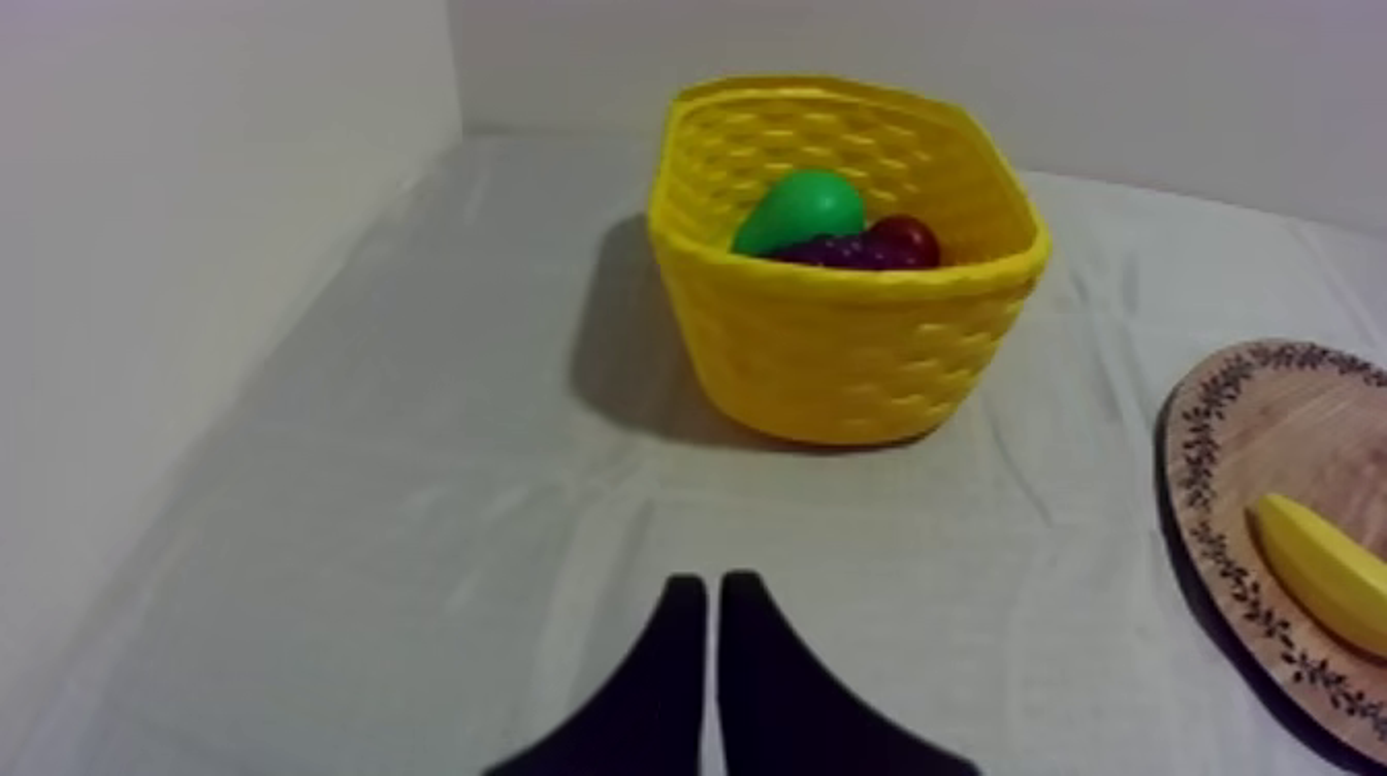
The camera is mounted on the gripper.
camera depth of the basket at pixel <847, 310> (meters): 0.319
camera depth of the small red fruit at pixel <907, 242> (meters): 0.448
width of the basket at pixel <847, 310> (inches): 6.7
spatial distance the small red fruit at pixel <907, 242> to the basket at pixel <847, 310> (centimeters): 15.3
